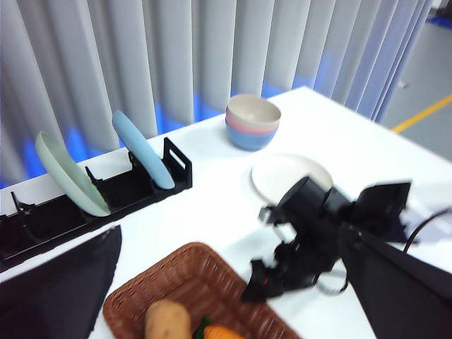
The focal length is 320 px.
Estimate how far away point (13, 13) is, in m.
0.579
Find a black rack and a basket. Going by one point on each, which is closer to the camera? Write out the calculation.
Black rack: at (135, 186), depth ≈ 74.7 cm
Basket: at (191, 276), depth ≈ 58.9 cm
Compare the depths: 58.9 < 74.7
Answer: basket
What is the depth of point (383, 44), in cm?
147.0
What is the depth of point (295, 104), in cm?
116.6
